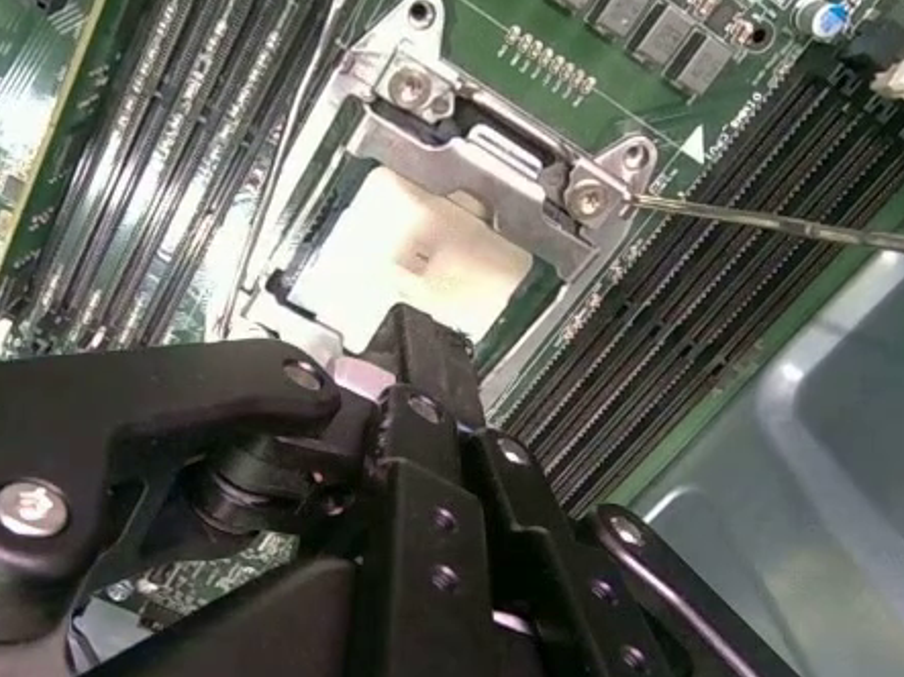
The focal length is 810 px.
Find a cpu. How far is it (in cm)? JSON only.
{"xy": [396, 251], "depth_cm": 18.3}
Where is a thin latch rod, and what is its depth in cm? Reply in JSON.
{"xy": [772, 223], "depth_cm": 13.7}
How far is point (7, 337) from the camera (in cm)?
18.6
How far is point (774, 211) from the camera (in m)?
0.182
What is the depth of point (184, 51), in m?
0.167
